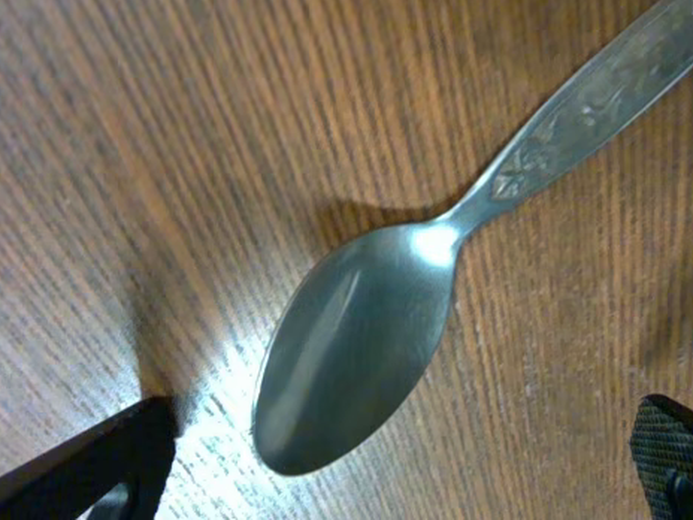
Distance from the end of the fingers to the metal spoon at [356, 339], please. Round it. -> Distance from the claw tips to the metal spoon at [356, 339] is estimated at 2 cm.
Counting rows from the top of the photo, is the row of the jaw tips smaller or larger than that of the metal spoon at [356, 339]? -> The row number is larger for the jaw tips.
